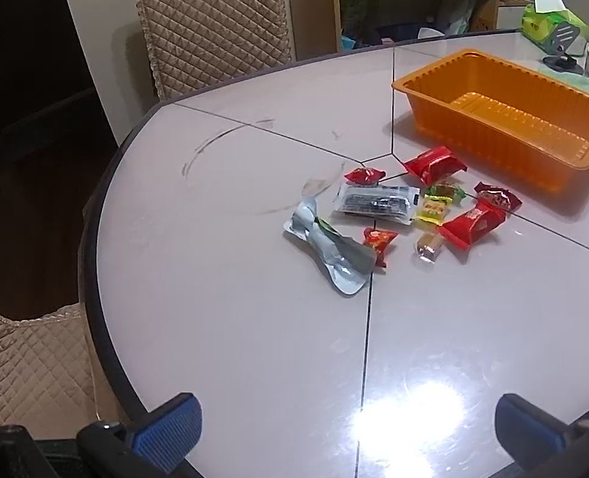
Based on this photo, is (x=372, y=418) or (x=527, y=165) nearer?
(x=372, y=418)

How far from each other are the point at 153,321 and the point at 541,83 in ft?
2.01

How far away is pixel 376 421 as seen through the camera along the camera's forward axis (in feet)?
1.06

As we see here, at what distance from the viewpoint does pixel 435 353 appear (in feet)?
1.17

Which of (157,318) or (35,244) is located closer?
(157,318)

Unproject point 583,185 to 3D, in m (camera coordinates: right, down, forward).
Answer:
(0.364, -0.078, 0.485)

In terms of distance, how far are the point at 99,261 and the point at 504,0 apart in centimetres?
149.5

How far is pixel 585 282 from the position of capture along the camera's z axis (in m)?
0.38

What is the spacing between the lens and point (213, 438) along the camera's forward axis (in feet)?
1.09

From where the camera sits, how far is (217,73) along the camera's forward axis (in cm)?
132.4

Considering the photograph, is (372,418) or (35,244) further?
(35,244)

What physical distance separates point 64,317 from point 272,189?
2.053 feet

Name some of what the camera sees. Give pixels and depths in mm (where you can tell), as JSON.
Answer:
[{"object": "empty orange tray", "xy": [577, 148]}, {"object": "red packet", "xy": [473, 223], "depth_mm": 418}, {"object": "silver wrapper", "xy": [329, 251], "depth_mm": 429}, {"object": "black-and-white packet", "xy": [375, 201], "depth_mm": 466}]

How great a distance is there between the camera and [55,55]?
7.979 feet

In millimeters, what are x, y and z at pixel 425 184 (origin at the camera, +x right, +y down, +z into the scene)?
(148, -64, 494)

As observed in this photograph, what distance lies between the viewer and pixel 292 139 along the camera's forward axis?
614 millimetres

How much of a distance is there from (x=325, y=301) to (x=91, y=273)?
0.28 m

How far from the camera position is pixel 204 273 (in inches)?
18.06
